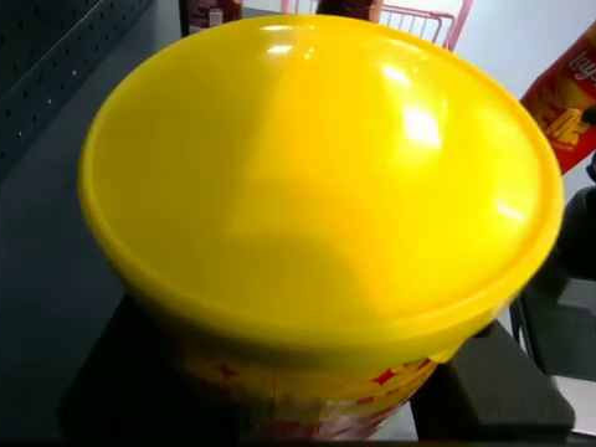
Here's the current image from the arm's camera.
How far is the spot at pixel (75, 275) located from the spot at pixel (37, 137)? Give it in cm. 16.8 cm
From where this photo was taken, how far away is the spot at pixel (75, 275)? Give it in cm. 26.7 cm
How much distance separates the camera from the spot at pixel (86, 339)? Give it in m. 0.240 m
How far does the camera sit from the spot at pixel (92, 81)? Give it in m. 0.420 m
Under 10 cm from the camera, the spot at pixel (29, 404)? No
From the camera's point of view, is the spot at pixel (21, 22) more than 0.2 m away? Yes
